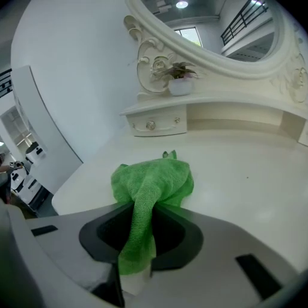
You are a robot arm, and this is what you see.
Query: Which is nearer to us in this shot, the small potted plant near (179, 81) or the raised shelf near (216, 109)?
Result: It looks like the small potted plant is nearer.
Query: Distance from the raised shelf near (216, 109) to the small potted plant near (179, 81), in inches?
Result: Estimated: 6.2 in.
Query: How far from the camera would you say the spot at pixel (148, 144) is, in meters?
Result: It's roughly 0.246 m from the lens.
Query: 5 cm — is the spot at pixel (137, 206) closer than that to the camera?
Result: no
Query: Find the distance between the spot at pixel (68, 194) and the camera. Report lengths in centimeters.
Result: Depth: 15.9 cm.
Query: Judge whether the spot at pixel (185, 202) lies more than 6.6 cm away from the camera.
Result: yes
